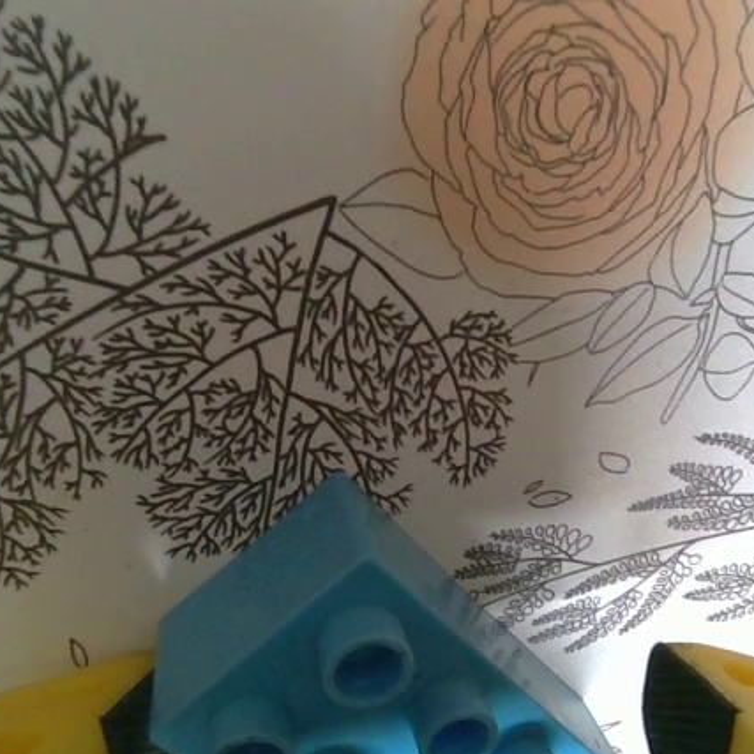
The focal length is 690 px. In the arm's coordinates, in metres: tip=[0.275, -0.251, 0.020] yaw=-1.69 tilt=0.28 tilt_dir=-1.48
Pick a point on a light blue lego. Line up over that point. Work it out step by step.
Light blue lego: at (382, 698)
Where the gripper would land: (418, 676)
Error right in the picture ≈ -0.008 m
Error up in the picture ≈ 0.012 m (measured in the arm's xy plane; from this camera angle, the point appears below the landing spot)
Picture right, in the arm's axes = (cos(yaw), sin(yaw)) = (cos(-1.69), sin(-1.69)) = (-0.119, -0.993)
Picture up, in the arm's axes = (-sin(yaw), cos(yaw)) = (0.993, -0.119)
Move = error right × picture right + error up × picture up = -0.008 × (-0.119, -0.993) + 0.012 × (0.993, -0.119) = (0.013, 0.007) m
Target = tip + move = (0.275, -0.251) + (0.013, 0.007) = (0.288, -0.244) m
Distance to move = √(0.013² + 0.007²) = 0.015 m
Lined up before the move (within 0.02 m)? 0.015 < 0.02, so yes
